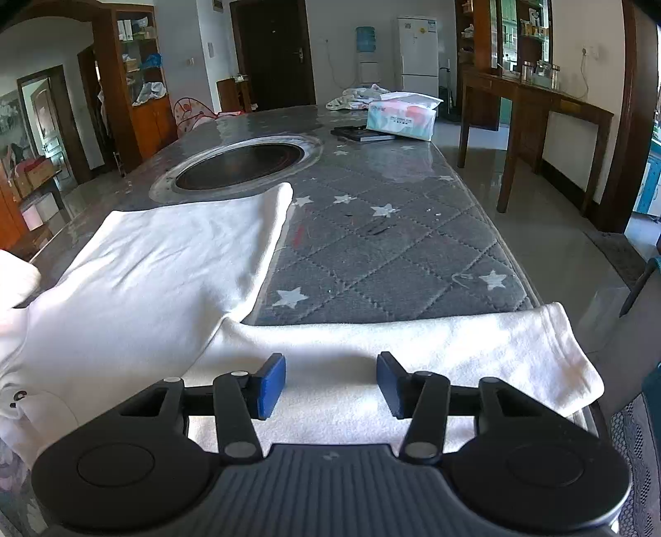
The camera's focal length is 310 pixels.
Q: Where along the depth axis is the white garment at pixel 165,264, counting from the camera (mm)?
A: about 265 mm
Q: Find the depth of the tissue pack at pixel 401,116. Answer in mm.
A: about 478 mm
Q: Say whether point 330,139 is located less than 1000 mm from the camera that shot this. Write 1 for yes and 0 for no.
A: 1
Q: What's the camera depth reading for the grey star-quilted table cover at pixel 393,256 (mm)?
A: about 252 mm
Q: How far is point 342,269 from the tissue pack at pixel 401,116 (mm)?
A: about 390 mm
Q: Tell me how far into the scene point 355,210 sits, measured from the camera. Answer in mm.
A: about 317 mm
